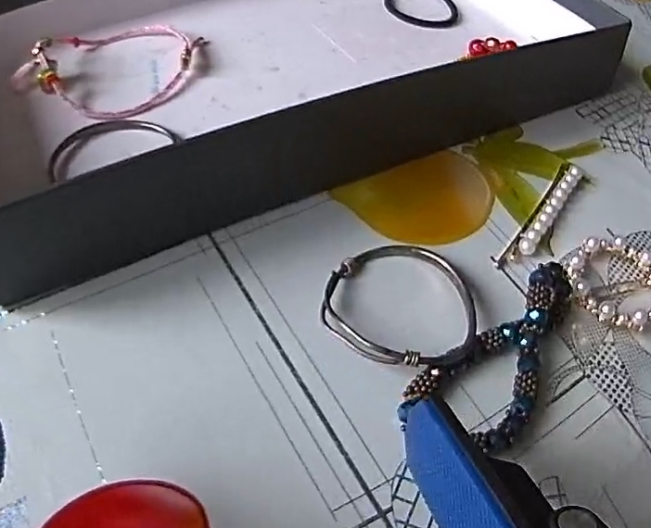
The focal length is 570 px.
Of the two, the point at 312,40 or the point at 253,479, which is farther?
the point at 312,40

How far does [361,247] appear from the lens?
0.609ft

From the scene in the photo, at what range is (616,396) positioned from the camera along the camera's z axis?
0.511 ft

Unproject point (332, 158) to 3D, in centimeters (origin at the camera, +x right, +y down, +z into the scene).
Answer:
(0.3, -3.5, 18.9)

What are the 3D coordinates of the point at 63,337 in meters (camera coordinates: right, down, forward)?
(-0.077, 0.022, 0.156)

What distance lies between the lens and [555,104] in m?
0.240

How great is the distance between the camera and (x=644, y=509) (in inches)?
5.25

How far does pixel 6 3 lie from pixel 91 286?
0.172 m

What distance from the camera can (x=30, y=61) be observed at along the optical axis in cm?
24.7

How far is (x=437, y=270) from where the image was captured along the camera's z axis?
0.597 ft

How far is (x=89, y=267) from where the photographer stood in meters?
0.166

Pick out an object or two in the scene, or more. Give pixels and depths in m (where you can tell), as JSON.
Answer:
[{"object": "thin silver bangle", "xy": [106, 143]}, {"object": "grey cord bracelet", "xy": [398, 305]}, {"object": "pearl bar hair clip", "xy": [551, 212], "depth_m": 0.197}, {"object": "dark blue beaded figure-eight bracelet", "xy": [523, 360]}, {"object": "glossy fruit-print tablecloth", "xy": [254, 388], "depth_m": 0.151}, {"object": "pink cord bracelet", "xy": [115, 69]}]

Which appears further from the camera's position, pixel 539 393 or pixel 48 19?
pixel 48 19

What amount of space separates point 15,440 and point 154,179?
8.4cm

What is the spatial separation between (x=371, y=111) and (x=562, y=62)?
10.2 centimetres

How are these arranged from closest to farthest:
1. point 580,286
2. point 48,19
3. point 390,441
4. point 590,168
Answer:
point 390,441, point 580,286, point 590,168, point 48,19

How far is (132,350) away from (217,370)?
0.026 metres

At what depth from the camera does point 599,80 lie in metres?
0.247
